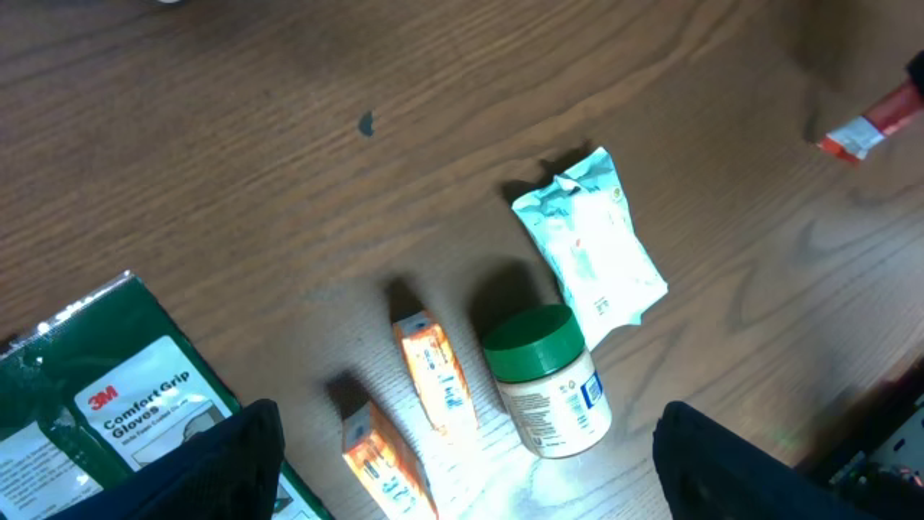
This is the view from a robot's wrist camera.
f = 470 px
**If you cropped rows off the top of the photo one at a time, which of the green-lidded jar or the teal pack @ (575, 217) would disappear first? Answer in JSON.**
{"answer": "the teal pack"}

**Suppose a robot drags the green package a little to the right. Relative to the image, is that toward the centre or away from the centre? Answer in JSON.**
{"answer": "toward the centre"}

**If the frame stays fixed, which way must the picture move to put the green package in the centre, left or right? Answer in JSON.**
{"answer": "right"}

